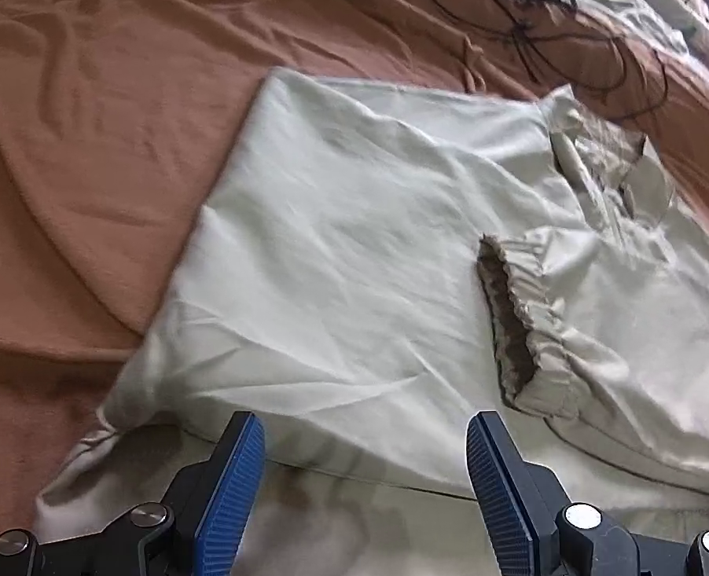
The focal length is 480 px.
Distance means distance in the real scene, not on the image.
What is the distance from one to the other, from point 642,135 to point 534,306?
37.4 cm

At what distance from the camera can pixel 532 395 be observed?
23.4 centimetres

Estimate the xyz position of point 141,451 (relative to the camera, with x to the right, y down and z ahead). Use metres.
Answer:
(-0.082, 0.062, 0.165)

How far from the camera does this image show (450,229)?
0.982 feet

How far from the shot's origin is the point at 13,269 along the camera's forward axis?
193mm

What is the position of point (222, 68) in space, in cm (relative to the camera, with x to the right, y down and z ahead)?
(-10.5, -17.4, 34.5)

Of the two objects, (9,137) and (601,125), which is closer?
(9,137)

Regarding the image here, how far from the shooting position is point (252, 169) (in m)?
0.266

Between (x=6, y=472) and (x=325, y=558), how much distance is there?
5.11 inches

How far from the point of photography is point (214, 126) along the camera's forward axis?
0.303 metres

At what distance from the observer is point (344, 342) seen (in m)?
0.220

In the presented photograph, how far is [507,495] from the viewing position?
0.084 metres

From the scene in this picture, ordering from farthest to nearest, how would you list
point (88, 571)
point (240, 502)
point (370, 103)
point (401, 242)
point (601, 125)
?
1. point (601, 125)
2. point (370, 103)
3. point (401, 242)
4. point (240, 502)
5. point (88, 571)

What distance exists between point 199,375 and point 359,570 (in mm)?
97

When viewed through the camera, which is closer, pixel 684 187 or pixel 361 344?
pixel 361 344

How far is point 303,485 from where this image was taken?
17.8cm

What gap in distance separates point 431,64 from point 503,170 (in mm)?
182

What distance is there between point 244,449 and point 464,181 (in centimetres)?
26.8

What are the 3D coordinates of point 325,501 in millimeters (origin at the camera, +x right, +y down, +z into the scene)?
(-11, 84, 176)

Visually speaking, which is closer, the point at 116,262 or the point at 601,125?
the point at 116,262

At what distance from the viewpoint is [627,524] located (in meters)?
0.214

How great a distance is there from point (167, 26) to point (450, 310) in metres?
0.339

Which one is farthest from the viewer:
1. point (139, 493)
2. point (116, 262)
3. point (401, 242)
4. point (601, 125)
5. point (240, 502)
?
point (601, 125)
